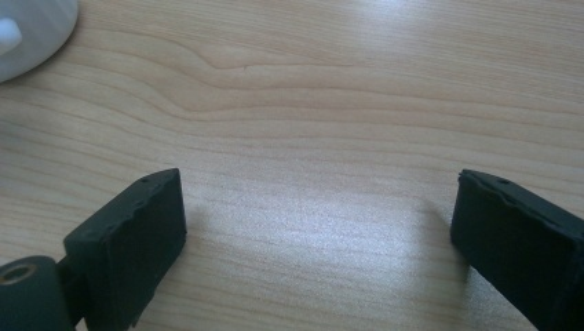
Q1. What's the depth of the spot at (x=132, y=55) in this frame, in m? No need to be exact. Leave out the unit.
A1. 0.14

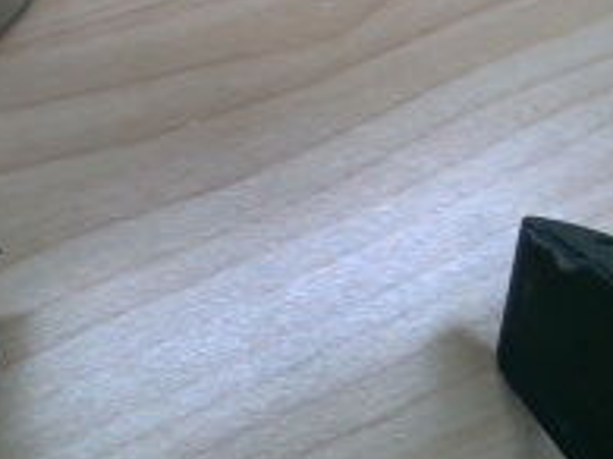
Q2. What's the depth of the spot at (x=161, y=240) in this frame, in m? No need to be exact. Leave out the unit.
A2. 0.11

